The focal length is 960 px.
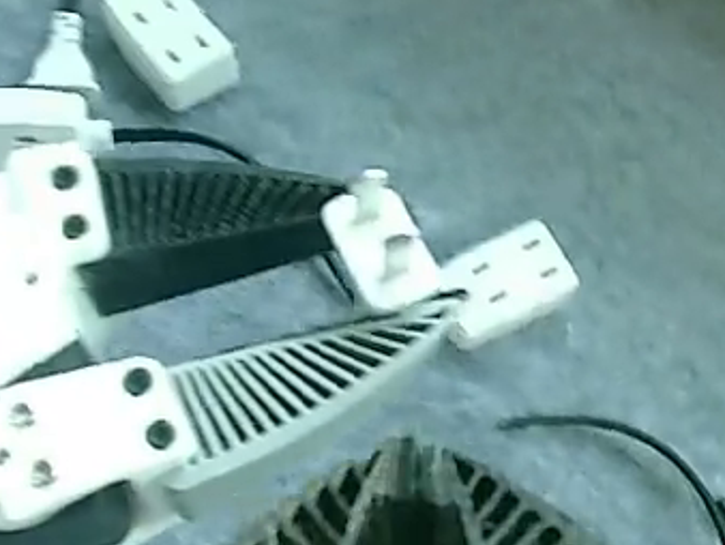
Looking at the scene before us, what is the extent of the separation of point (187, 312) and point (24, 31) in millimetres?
129

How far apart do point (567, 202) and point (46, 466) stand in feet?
0.86

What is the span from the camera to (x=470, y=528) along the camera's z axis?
0.11 meters

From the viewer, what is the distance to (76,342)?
6.88 inches

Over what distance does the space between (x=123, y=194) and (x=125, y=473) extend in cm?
5.9

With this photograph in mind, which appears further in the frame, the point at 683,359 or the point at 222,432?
the point at 683,359

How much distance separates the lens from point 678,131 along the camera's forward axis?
1.314 ft

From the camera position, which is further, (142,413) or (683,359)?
(683,359)

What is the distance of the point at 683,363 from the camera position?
1.165ft

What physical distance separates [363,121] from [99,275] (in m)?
0.21

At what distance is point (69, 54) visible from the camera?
0.37 metres

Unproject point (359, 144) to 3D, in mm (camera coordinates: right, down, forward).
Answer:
(-1, -50, 381)

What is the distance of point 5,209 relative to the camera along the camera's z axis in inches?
7.05

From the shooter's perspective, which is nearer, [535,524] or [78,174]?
[535,524]

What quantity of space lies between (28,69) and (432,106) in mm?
150

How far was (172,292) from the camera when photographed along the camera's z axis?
0.20 metres

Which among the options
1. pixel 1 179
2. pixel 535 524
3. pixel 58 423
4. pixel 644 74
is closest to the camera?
pixel 535 524

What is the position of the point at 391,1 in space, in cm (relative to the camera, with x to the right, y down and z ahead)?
(1.2, -11.4, 41.2)

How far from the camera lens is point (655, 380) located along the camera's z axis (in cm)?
35.1

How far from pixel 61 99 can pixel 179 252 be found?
0.16 metres

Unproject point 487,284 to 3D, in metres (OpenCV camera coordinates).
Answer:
(0.044, 0.004, 0.339)

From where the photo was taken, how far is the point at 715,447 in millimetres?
342

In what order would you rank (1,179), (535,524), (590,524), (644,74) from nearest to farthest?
(535,524), (1,179), (590,524), (644,74)
